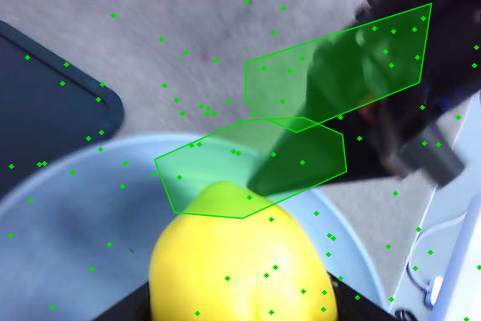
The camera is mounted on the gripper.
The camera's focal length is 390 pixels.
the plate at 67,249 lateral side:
Left.
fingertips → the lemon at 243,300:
0.044 m.
